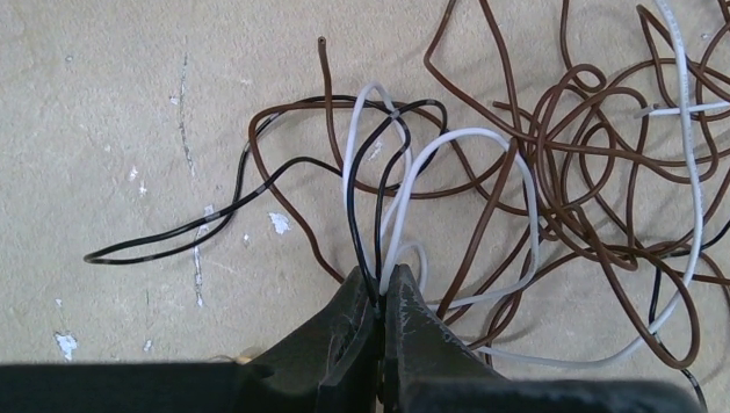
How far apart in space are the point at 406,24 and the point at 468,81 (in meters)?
0.026

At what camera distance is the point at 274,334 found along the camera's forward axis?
0.156 meters

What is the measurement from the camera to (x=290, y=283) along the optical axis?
15.6cm

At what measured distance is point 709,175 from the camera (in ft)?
0.511

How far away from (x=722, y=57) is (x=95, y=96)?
0.201m

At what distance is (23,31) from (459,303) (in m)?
0.152

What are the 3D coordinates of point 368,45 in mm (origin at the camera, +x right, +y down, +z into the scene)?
(1, -50, 154)

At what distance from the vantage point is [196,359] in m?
0.156

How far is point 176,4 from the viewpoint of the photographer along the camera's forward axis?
0.503ft

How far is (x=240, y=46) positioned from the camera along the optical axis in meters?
0.154

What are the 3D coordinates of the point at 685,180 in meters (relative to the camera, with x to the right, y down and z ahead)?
(0.106, -0.009, 0.155)

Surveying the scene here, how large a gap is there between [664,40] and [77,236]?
195 mm

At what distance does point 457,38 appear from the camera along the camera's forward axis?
6.08 inches

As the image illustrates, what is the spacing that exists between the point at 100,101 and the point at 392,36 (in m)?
0.090

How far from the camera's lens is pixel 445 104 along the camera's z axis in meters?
0.155

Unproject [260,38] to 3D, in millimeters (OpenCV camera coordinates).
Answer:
(-31, -51, 154)

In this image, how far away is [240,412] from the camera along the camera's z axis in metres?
0.035

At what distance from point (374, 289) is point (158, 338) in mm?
76
